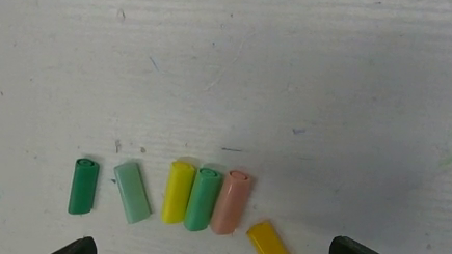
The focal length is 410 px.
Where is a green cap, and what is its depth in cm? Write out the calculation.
Position in the image: (206, 187)
Edge pixels: (192, 230), (212, 169)
Size in the image = √((212 − 192)² + (230 − 169)²) = 64 px
Real size ≈ 3.2 cm
Depth = focal length × real size ÷ size in the image = 410 × 3.2 ÷ 64 = 20.5 cm
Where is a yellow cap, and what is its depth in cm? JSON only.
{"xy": [262, 233], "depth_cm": 19.5}
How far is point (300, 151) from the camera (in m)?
0.183
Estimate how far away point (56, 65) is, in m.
0.215
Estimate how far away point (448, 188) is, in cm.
16.5
